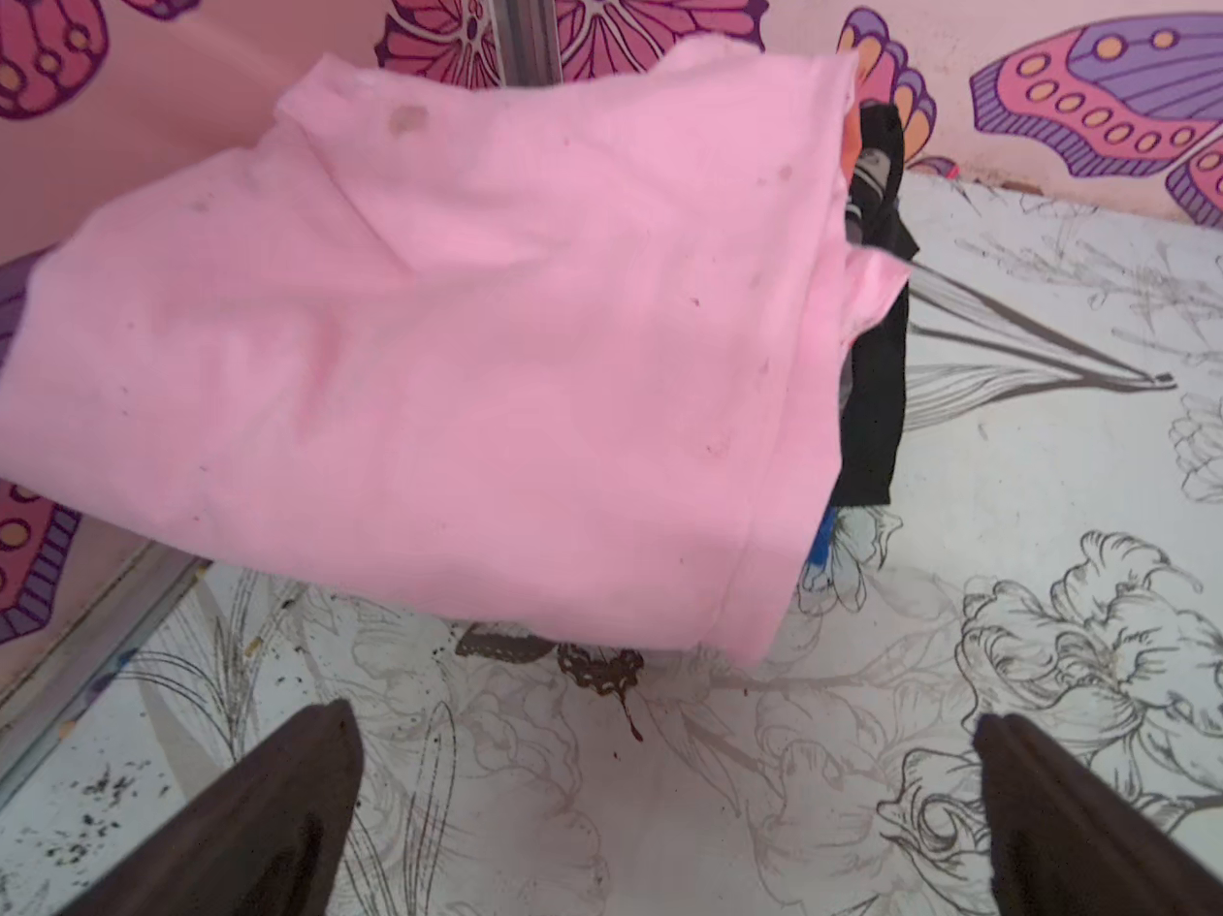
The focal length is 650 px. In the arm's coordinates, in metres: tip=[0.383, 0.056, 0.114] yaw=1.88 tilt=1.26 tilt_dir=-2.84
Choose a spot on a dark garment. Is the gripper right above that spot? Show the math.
Dark garment: pixel (873, 215)
Spot straight below the gripper: (663, 892)
Offset right in the picture ≈ 0.085 m
Offset up in the picture ≈ 0.202 m
Picture right, in the arm's axes = (cos(yaw), sin(yaw)) = (cos(1.88), sin(1.88)) = (-0.304, 0.953)
Picture up, in the arm's axes = (-sin(yaw), cos(yaw)) = (-0.953, -0.304)
Move = offset right × picture right + offset up × picture up = 0.085 × (-0.304, 0.953) + 0.202 × (-0.953, -0.304) = (-0.218, 0.020) m
Target = tip + move = (0.383, 0.056) + (-0.218, 0.020) = (0.165, 0.076) m
Length of the move = √((-0.218)² + 0.020²) = 0.219 m
Lined up (within 0.02 m)? 0.219 ≥ 0.02, so no
